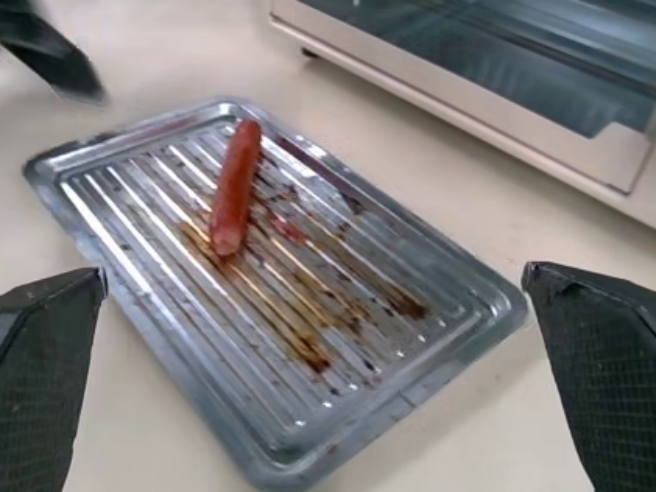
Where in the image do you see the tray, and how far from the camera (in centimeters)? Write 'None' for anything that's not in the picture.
(270, 313), 26.1 centimeters
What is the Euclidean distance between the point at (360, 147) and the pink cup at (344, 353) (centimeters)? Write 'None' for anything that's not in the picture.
None
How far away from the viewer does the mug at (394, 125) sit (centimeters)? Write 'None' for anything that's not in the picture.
None
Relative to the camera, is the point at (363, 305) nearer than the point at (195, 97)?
Yes
